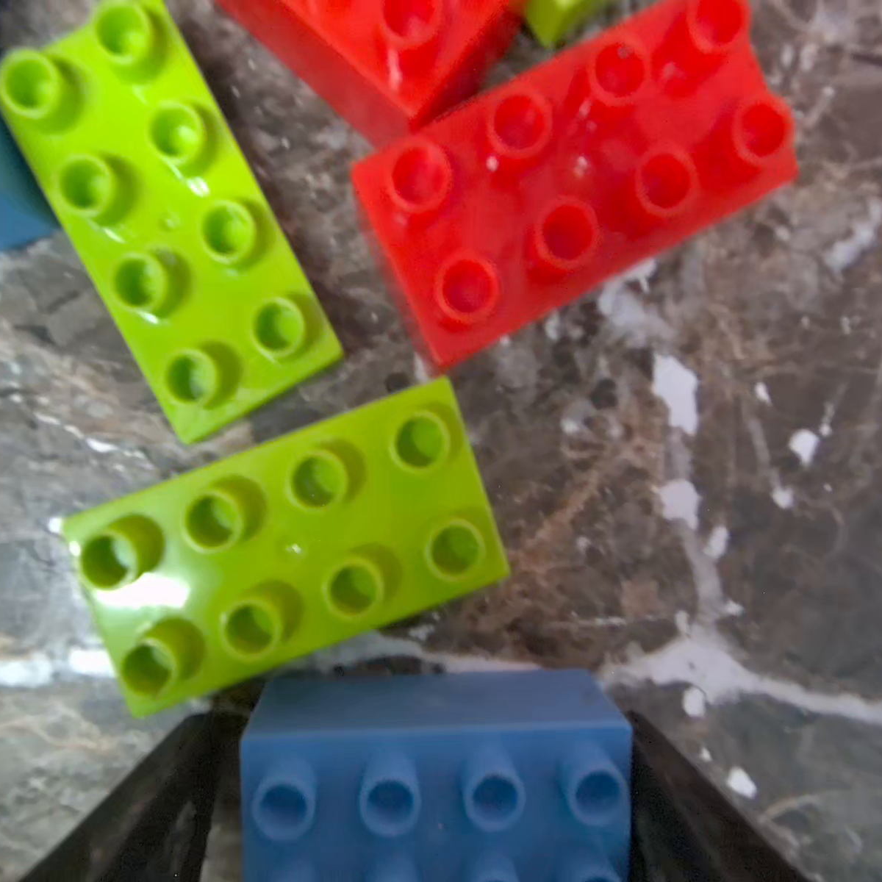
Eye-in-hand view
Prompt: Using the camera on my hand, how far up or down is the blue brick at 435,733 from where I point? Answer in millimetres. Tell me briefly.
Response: Shift 15 mm up to line up.

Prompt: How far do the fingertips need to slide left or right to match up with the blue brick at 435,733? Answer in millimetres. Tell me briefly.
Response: 5 mm right, roughly.

